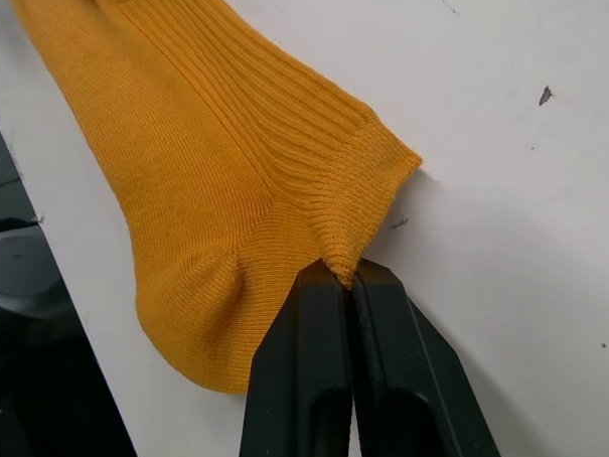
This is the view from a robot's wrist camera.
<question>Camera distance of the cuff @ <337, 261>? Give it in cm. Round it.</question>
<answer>9</answer>
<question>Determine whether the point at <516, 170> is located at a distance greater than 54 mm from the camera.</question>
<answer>Yes.</answer>
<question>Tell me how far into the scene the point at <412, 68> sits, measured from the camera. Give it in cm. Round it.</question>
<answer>13</answer>
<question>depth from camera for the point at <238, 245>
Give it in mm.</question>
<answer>113</answer>
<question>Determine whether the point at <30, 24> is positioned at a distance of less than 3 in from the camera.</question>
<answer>No.</answer>
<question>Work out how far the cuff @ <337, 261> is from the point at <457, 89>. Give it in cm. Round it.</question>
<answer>8</answer>
